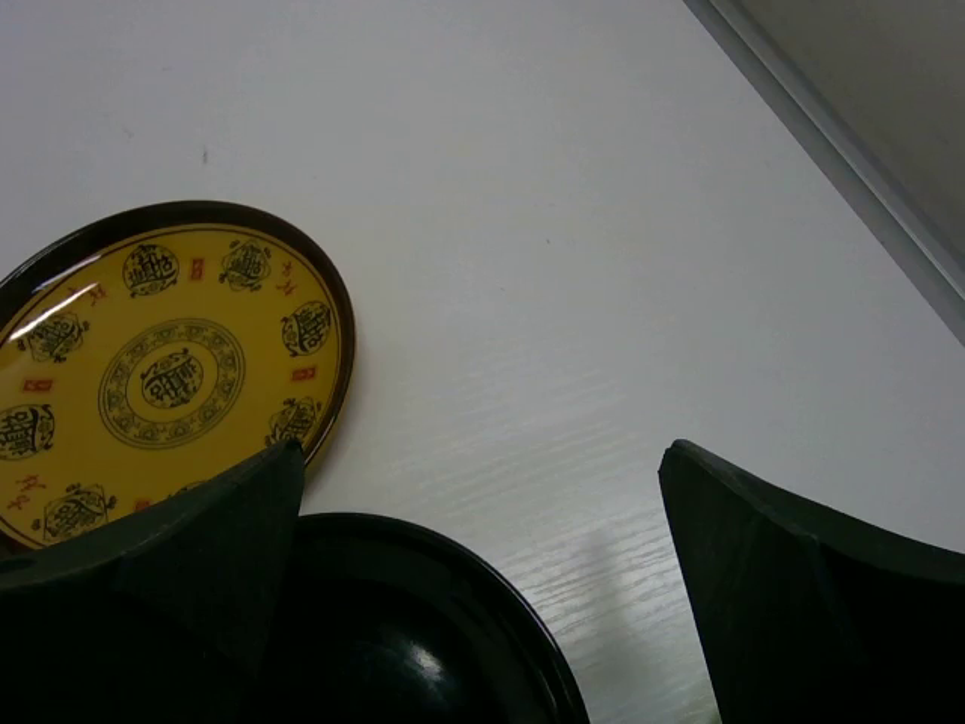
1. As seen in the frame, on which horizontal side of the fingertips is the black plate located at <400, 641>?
Left
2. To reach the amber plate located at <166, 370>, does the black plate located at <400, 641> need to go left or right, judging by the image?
Left
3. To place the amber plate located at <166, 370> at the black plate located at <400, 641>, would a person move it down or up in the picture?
Down
